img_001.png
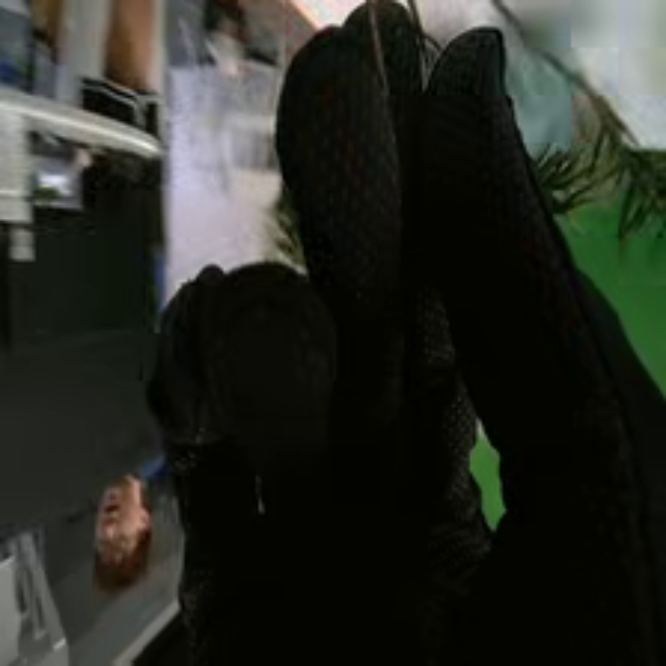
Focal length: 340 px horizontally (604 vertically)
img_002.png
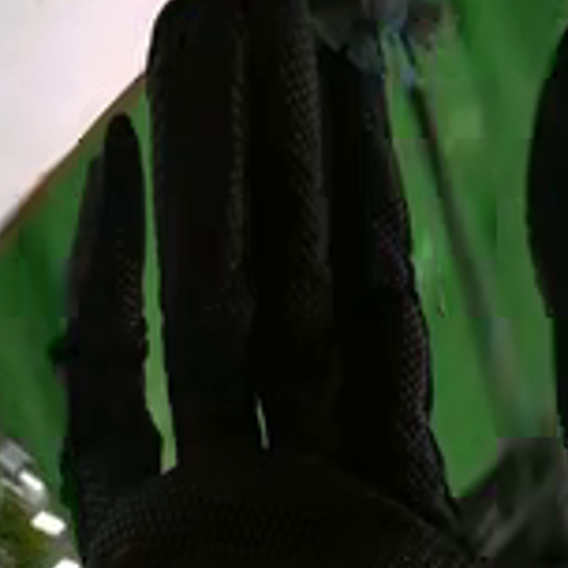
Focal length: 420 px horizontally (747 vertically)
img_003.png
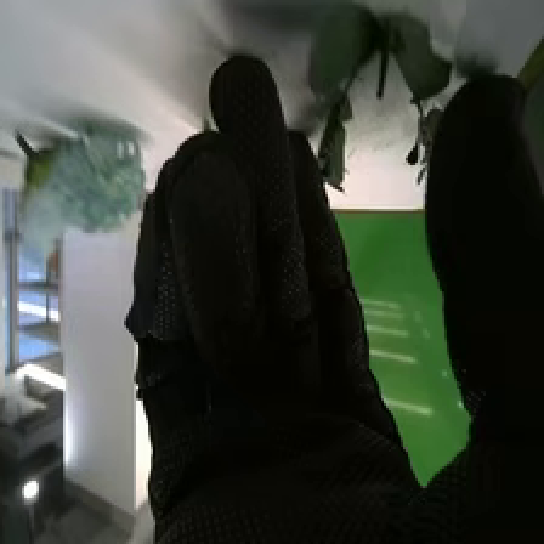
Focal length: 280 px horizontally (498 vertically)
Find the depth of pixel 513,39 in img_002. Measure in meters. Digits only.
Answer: 1.29
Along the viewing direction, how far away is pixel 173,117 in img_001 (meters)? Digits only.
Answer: 3.14
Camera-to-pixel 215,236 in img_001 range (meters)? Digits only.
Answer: 3.08
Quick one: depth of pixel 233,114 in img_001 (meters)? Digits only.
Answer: 2.86
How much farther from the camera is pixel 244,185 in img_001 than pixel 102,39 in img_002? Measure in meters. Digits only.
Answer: 2.63
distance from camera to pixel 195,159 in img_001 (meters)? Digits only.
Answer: 3.09
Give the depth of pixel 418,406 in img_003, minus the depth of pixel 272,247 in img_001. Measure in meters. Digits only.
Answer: -1.87
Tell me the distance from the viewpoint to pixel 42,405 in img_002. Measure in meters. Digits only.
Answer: 1.31
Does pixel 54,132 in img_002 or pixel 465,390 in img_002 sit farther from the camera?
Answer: pixel 465,390 in img_002
